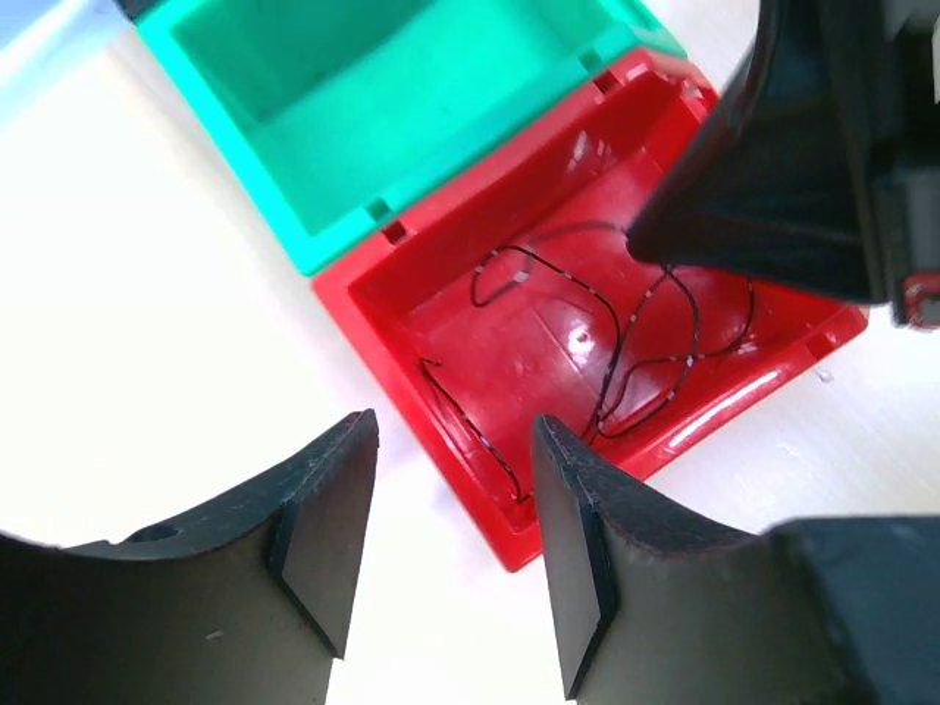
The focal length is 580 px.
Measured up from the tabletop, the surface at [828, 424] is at zero centimetres.
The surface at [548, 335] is zero centimetres above the tabletop.
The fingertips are twelve centimetres off the tabletop.
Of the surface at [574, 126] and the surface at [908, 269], the surface at [574, 126] is lower.
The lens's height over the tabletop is twenty-seven centimetres.
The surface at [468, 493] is eight centimetres above the tabletop.
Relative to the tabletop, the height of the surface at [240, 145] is eight centimetres.
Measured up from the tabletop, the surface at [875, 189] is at fifteen centimetres.
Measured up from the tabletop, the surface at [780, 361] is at eight centimetres.
